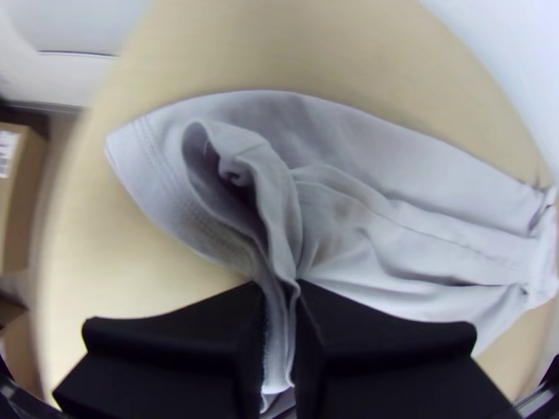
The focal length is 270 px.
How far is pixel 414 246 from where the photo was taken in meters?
0.155

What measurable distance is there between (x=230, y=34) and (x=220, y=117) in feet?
0.186

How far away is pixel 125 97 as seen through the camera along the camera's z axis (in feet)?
0.344

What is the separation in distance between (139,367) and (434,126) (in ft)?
0.761

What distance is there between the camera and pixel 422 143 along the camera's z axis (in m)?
0.164

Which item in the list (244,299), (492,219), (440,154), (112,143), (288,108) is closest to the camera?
(244,299)

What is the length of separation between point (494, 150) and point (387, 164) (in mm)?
214

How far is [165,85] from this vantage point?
0.113 meters

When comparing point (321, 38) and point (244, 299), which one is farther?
point (321, 38)

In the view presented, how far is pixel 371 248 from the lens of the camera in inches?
5.66

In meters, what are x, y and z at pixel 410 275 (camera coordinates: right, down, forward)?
(0.085, 0.043, 0.156)

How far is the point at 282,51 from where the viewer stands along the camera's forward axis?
0.137 metres

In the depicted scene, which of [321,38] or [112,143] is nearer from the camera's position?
[112,143]

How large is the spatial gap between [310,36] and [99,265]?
174 millimetres

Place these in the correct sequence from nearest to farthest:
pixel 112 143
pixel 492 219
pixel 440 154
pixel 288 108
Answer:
pixel 112 143 → pixel 288 108 → pixel 440 154 → pixel 492 219

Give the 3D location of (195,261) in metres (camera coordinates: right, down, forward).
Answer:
(-0.038, 0.023, 0.114)

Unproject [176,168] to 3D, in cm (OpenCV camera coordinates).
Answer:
(-4.3, -1.7, 10.6)

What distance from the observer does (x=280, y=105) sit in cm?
12.7

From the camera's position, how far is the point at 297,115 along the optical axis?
0.426 ft

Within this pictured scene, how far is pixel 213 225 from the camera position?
11.0 centimetres

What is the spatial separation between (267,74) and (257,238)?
88mm

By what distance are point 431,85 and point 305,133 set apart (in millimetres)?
150

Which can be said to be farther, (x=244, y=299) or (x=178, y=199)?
(x=178, y=199)
